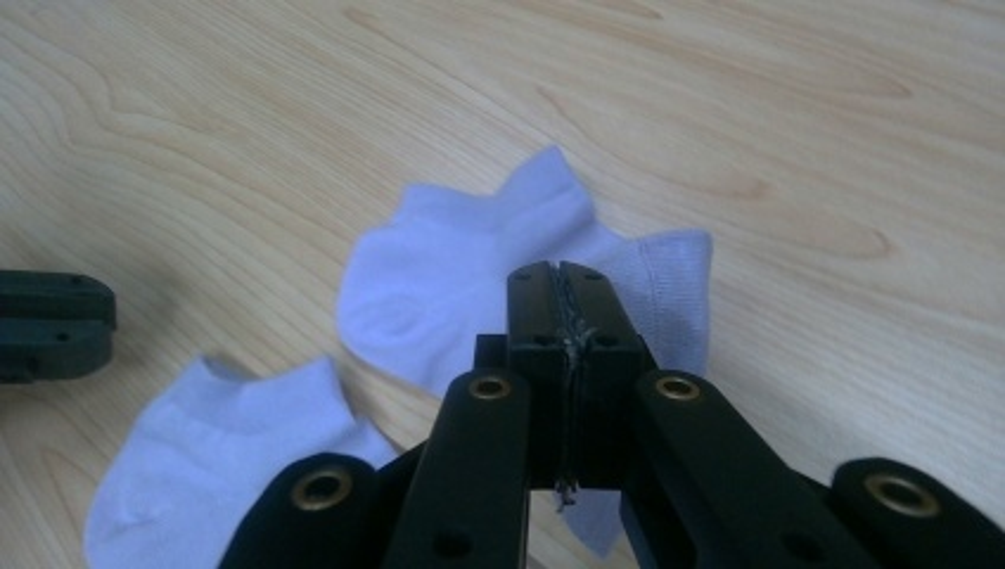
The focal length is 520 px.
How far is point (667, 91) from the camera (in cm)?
20.6
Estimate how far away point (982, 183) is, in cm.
16.9
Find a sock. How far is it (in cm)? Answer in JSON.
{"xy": [228, 425], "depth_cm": 17.4}
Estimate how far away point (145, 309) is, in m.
0.208
